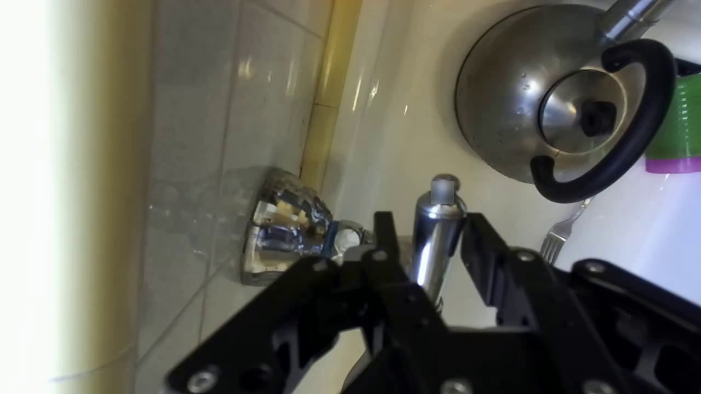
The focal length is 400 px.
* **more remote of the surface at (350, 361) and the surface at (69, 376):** the surface at (350, 361)
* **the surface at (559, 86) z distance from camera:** 0.36 m
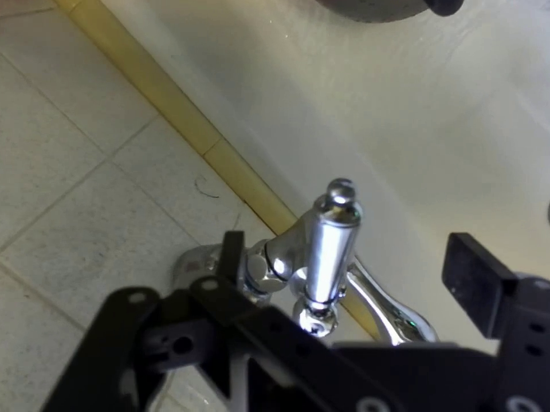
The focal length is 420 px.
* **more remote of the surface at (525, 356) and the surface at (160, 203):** the surface at (160, 203)
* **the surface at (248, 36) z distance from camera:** 0.46 m
